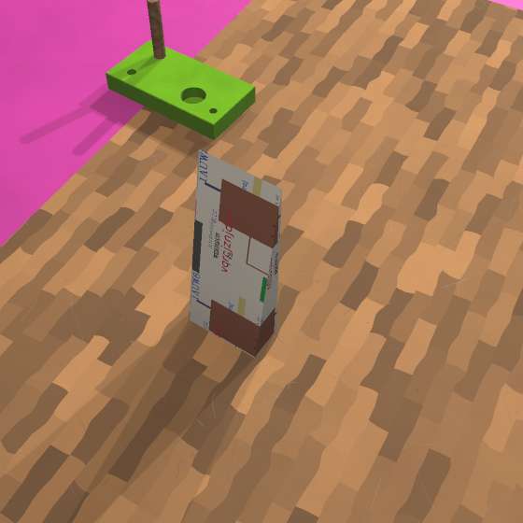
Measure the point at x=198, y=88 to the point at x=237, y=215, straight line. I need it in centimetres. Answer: ~19.4 cm
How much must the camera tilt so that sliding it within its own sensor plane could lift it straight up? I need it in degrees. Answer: ~52 deg
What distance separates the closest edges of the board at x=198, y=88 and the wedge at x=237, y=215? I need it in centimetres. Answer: ~12.4 cm
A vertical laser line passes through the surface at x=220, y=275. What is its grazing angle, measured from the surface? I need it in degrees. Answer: ~10 deg
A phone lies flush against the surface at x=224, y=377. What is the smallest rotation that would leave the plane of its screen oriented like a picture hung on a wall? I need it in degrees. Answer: ~90 deg
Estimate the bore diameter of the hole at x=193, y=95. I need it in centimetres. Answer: ~1.7 cm
